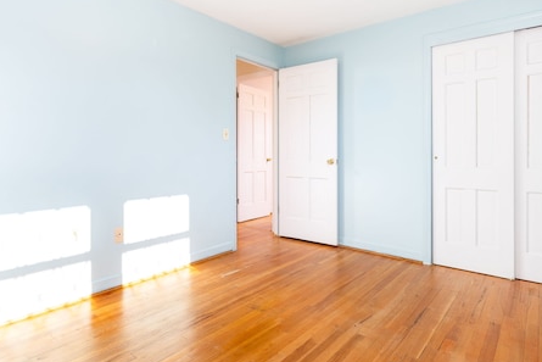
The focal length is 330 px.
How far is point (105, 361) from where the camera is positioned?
1.82 metres

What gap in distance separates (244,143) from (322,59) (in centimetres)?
208

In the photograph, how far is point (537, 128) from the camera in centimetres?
280

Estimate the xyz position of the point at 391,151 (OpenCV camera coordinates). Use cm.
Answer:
(131, -33, 356)

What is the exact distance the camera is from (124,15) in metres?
2.66

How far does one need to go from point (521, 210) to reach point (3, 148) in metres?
4.09

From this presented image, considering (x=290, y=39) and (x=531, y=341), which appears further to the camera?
(x=290, y=39)

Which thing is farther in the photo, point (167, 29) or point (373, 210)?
point (373, 210)

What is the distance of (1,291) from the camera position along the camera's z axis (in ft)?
7.11

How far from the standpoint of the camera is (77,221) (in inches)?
98.3

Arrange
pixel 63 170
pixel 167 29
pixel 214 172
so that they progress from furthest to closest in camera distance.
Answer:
1. pixel 214 172
2. pixel 167 29
3. pixel 63 170

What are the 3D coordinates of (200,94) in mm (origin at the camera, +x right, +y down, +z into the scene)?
(-737, -909, 3332)

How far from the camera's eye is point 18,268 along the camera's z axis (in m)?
2.23

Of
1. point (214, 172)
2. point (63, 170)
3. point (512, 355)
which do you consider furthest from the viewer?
point (214, 172)

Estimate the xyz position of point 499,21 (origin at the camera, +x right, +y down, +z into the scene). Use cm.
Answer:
(205, -144, 286)

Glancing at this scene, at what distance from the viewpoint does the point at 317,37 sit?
4001 mm

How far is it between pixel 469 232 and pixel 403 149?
1.00 meters

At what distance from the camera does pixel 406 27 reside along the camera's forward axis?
3.36 metres

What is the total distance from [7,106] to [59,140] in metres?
0.37

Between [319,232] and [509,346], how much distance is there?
2262mm

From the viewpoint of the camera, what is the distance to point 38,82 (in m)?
2.23

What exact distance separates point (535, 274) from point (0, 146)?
4.25 m

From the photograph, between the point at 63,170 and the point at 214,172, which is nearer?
the point at 63,170
